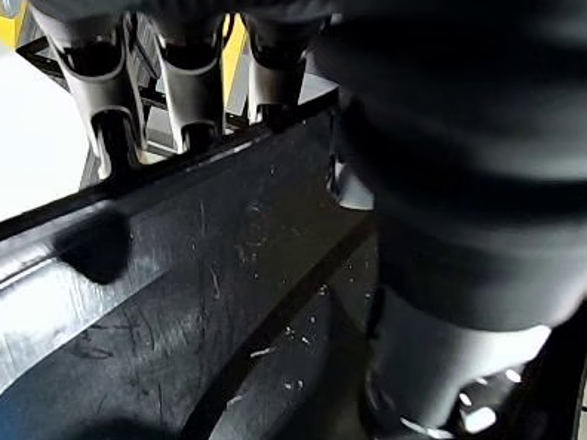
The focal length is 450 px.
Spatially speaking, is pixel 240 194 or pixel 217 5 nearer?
pixel 217 5

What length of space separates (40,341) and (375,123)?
0.07m

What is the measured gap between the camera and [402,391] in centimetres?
8.8

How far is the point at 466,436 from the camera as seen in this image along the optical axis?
0.427 ft

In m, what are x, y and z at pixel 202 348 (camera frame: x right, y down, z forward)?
(-0.024, 0.034, 0.112)

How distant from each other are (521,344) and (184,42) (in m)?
0.10

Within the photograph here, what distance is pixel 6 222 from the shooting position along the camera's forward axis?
0.07m

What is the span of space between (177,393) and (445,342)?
0.07 meters

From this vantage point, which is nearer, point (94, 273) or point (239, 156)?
point (94, 273)

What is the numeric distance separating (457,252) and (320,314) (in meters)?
0.08

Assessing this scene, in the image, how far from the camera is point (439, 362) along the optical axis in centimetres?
7.7

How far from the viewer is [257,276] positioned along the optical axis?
127 millimetres

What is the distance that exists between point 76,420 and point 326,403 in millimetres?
76

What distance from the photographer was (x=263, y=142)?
0.12 metres

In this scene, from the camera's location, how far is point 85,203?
3.39 inches

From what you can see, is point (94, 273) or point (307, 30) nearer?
point (94, 273)

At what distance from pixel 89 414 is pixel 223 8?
8.5 centimetres

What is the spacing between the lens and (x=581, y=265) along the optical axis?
0.204ft

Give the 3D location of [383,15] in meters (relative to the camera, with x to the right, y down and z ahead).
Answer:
(0.010, -0.024, 0.057)

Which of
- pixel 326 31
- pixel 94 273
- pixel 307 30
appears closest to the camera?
pixel 326 31

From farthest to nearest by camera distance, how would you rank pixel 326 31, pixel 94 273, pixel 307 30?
pixel 307 30
pixel 94 273
pixel 326 31

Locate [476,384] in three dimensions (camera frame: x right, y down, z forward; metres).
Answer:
(0.033, 0.030, 0.080)

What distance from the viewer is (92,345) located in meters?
0.10
